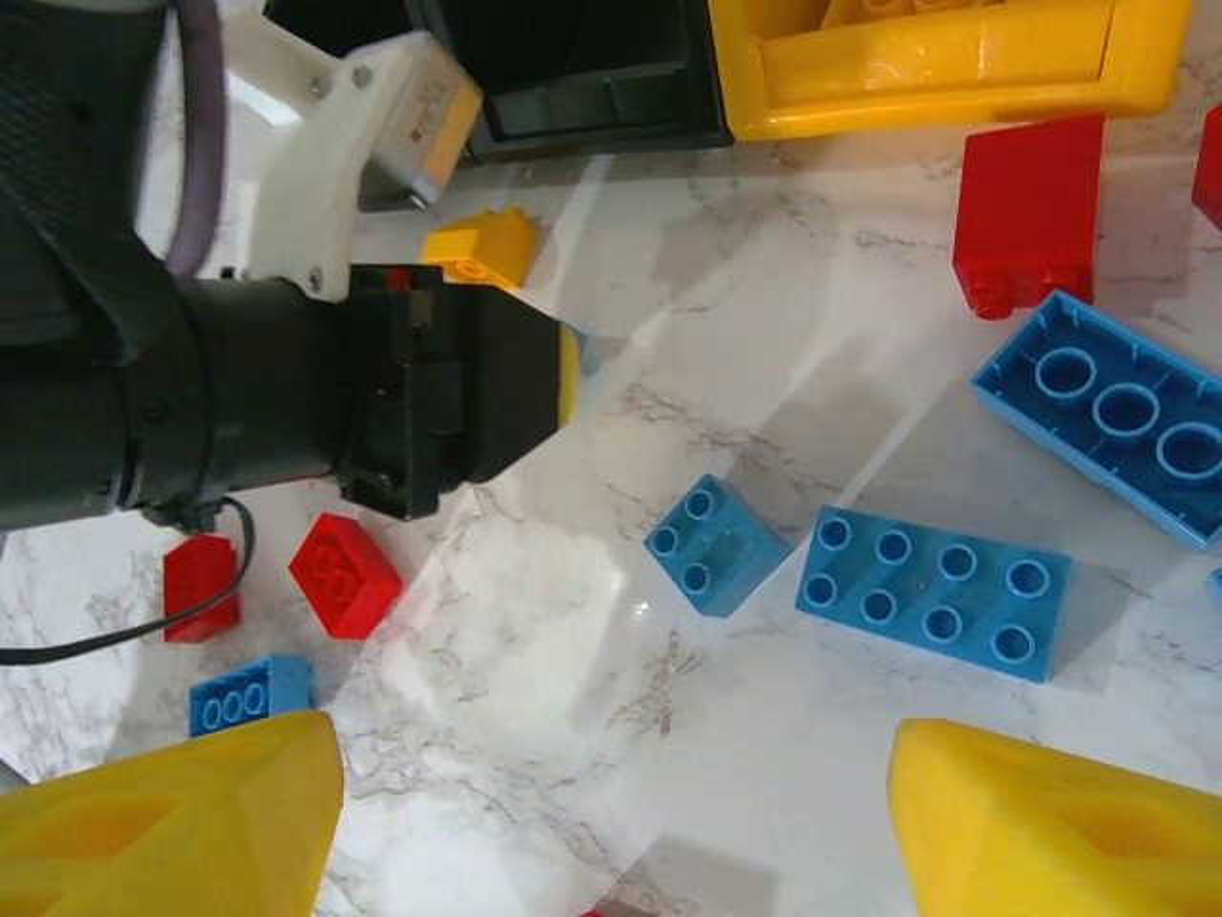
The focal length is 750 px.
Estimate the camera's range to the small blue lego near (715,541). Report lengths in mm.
229 millimeters
